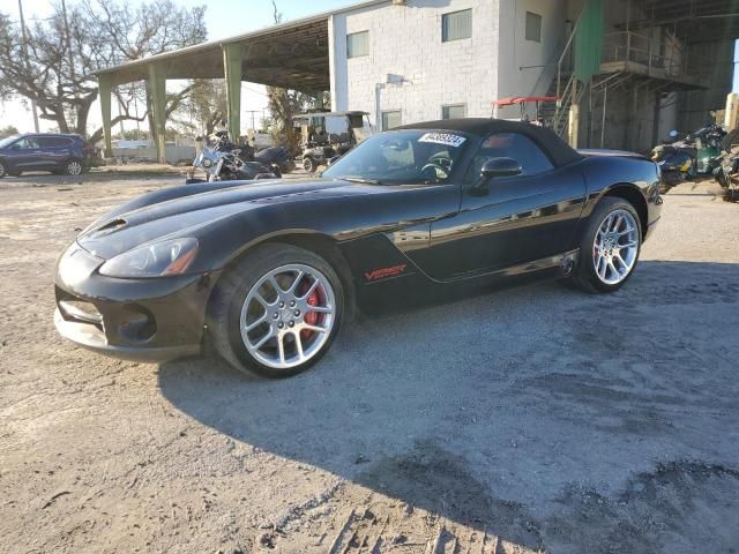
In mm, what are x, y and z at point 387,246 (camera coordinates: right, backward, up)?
(98, -3209, 167)

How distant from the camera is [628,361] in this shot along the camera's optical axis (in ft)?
10.4

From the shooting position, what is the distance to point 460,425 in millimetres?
2523

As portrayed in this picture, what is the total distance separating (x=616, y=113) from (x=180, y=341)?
2538 cm

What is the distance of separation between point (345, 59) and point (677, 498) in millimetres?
22984

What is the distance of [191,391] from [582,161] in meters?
3.18

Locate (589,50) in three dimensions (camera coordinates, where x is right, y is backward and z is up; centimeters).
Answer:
(721, -1930, 744)

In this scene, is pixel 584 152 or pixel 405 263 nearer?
pixel 405 263

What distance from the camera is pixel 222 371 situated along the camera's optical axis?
308cm

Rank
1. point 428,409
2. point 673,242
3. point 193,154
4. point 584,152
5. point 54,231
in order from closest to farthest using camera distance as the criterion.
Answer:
point 428,409
point 584,152
point 673,242
point 54,231
point 193,154

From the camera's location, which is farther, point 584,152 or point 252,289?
point 584,152

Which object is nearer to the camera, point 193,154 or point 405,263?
point 405,263

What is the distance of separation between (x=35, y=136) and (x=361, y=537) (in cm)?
2275

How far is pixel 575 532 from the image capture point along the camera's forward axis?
1.85m

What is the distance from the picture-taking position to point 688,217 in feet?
26.9

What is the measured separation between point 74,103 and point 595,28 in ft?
115

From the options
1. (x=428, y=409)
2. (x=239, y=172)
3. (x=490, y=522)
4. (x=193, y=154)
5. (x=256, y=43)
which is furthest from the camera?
(x=193, y=154)

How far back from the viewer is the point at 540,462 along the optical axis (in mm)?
2238

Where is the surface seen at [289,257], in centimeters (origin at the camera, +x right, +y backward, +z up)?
(-40, -290, 9)

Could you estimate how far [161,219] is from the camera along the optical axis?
3.19m

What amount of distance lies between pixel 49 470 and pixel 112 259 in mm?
1020

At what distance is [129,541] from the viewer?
72.6 inches

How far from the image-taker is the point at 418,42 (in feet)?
68.4
